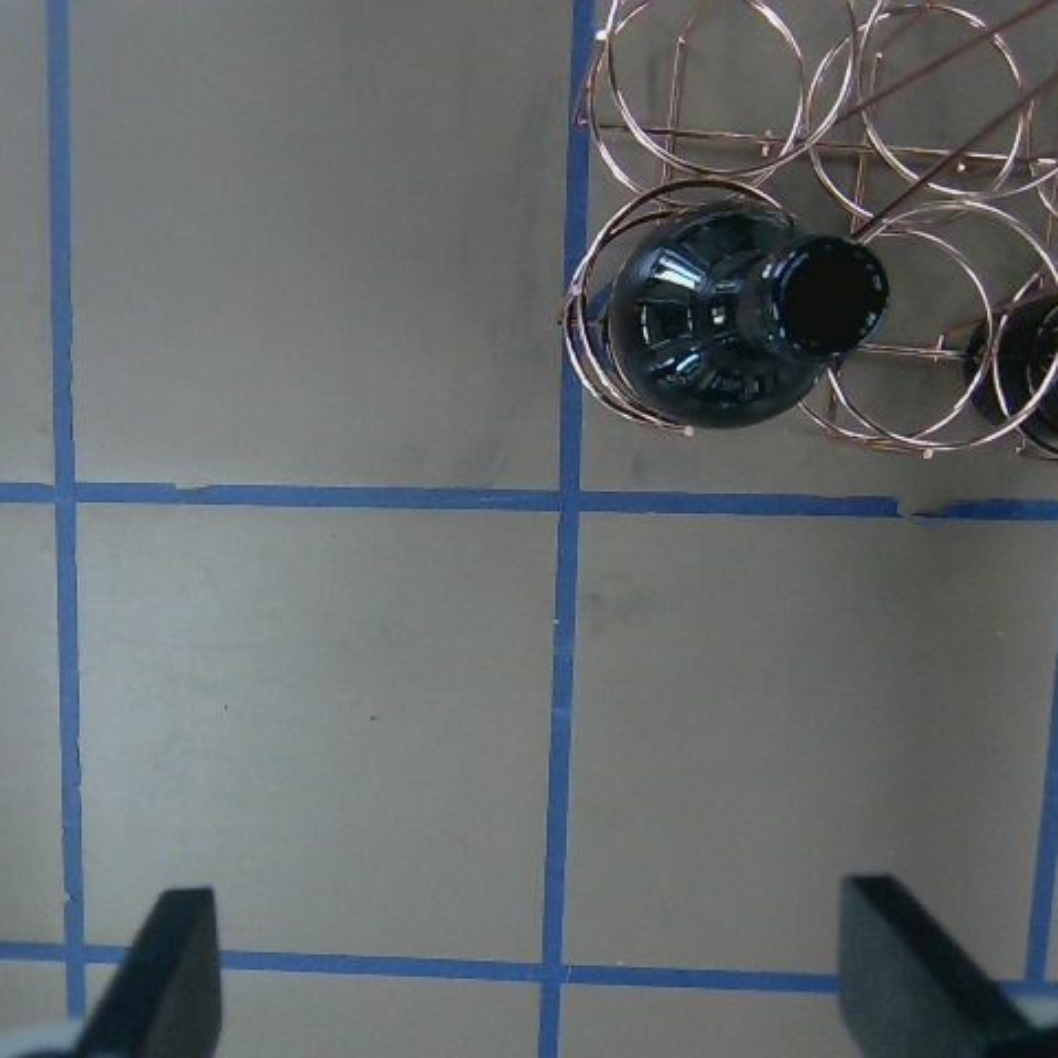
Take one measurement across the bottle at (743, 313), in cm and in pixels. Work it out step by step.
Physical size ≈ 7.1 cm
Edge pixels: (655, 225), (813, 383)
Apparent size = √((813 − 655)² + (383 − 225)²) = 223 px
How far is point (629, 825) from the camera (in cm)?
50.8
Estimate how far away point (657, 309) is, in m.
0.32
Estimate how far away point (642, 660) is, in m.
0.50
